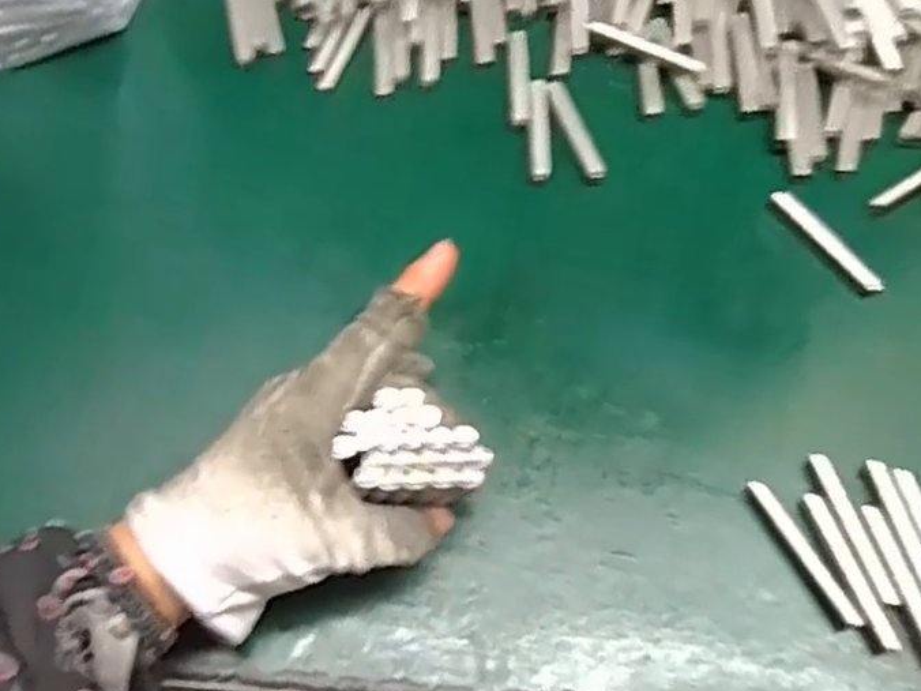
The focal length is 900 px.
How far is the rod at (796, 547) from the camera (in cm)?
33.2
